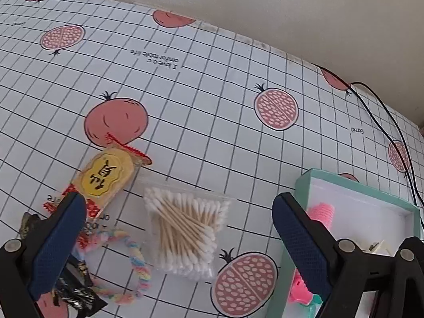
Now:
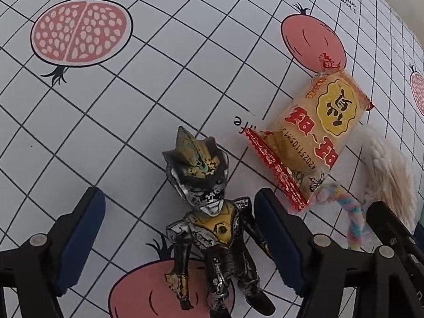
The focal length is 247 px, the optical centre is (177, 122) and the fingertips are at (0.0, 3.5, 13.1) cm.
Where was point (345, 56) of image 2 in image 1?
[147, 120]
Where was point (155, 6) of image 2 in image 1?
[7, 134]
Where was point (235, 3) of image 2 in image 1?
[53, 114]
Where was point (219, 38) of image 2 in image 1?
[40, 146]
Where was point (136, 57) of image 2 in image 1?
out of view
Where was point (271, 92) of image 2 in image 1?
[71, 174]
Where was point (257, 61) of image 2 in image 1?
[63, 155]
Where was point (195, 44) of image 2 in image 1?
[27, 155]
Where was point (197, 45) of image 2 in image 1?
[27, 156]
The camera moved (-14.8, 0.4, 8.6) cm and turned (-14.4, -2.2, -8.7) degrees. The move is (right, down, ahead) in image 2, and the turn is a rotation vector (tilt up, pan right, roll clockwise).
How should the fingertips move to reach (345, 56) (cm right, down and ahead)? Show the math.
Match in image 1: (147, 120)
Lens distortion: too large to triangulate
Depth: about 17.1 cm
Right of the camera: about 14.5 cm
Down from the camera: about -5.7 cm
Offset = (right, down, depth) - fingertips = (14.5, -5.7, 17.1) - (0.0, 3.5, 13.1) = (14.5, -9.2, 4.0) cm
Between the fingers? no
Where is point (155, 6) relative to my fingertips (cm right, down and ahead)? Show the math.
Match in image 1: (7, 134)
Lens distortion: too large to triangulate
Depth: about 15.2 cm
Right of the camera: about -1.5 cm
Down from the camera: about -7.8 cm
Offset = (right, down, depth) - fingertips = (-1.5, -7.8, 15.2) - (0.0, 3.5, 13.1) = (-1.5, -11.3, 2.1) cm
Between the fingers? no
